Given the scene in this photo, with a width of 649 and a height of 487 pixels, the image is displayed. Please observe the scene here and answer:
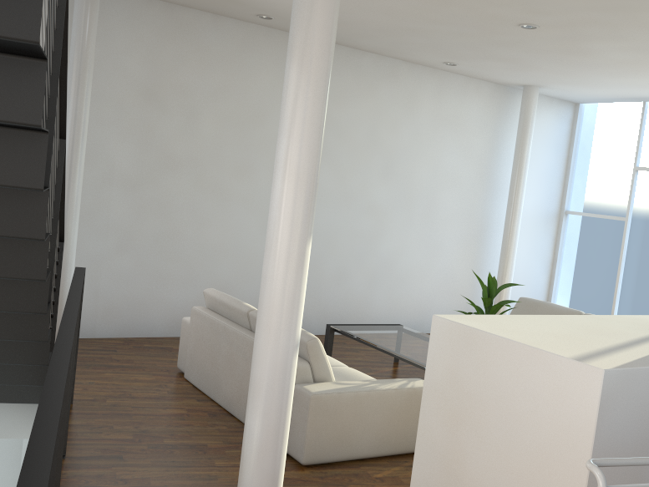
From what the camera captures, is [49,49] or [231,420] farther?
[231,420]

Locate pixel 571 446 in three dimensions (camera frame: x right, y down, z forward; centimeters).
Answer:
(74, 60, 220)

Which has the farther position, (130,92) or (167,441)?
(130,92)

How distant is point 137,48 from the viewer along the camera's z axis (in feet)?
16.9

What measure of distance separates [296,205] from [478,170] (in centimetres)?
497

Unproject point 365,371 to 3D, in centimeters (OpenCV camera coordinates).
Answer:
(29, 90, 522)

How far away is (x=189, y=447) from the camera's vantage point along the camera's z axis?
342 cm

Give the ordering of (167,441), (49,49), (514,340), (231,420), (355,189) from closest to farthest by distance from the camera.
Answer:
(49,49) < (514,340) < (167,441) < (231,420) < (355,189)

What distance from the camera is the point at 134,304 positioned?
17.6 ft

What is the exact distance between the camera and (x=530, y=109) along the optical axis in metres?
6.85

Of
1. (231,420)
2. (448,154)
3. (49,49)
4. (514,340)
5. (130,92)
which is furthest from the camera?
(448,154)

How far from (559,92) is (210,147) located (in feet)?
11.5

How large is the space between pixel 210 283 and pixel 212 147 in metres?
1.03

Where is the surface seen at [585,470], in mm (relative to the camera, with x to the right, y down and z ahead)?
(760, 662, 2153)

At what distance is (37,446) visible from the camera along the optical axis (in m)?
1.44

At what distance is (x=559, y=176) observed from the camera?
762 cm

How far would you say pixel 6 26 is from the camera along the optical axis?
5.05 feet

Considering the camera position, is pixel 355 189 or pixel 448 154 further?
pixel 448 154

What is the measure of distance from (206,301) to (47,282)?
1.76 metres

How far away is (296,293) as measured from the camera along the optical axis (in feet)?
7.71

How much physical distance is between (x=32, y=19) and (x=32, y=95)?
28cm

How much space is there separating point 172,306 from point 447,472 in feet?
10.9

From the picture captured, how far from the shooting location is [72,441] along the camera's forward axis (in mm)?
3328
